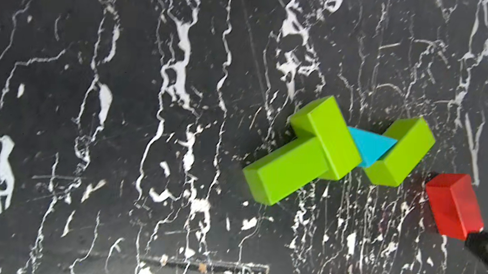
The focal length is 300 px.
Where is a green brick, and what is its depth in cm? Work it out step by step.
Location: (318, 121)
Edge pixels: (309, 103), (343, 176)
Apparent size = √((343 - 309)² + (176 - 103)²) = 81 px
Physical size ≈ 6.3 cm
Depth = focal length × physical size / apparent size = 300 × 6.3 / 81 = 23.3 cm
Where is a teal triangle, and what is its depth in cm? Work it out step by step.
Location: (371, 143)
Edge pixels: (364, 167), (373, 133)
Apparent size = √((373 - 364)² + (167 - 133)²) = 35 px
Physical size ≈ 2.9 cm
Depth = focal length × physical size / apparent size = 300 × 2.9 / 35 = 24.9 cm
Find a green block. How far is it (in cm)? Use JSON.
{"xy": [389, 171], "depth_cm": 26.3}
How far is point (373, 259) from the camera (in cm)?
29.9
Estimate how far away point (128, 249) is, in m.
0.23
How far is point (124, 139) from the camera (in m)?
0.22
